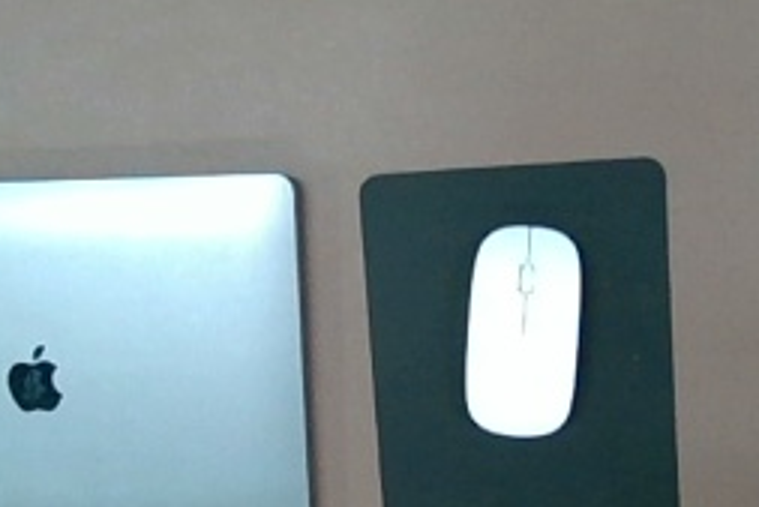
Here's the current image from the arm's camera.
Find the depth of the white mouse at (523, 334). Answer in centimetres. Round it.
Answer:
62 centimetres
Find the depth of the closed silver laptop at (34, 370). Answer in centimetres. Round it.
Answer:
65 centimetres
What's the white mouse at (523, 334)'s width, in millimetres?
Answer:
59 millimetres
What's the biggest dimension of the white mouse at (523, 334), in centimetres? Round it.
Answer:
11 centimetres
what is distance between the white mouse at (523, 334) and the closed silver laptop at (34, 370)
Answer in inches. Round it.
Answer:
11 inches
